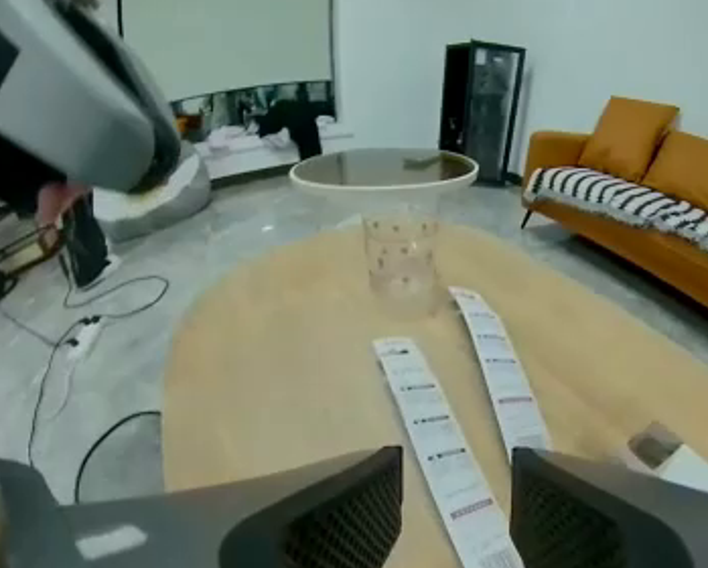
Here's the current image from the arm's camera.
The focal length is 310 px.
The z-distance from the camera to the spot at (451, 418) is 0.218 meters.
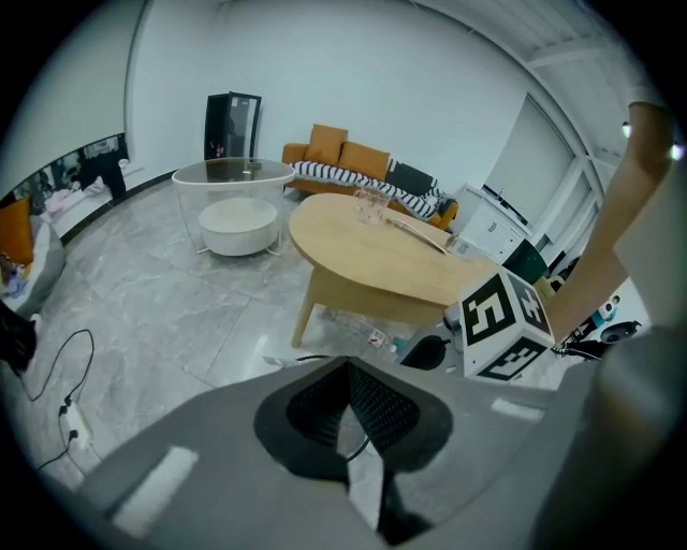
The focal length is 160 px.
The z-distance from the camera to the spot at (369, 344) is 0.689 meters.
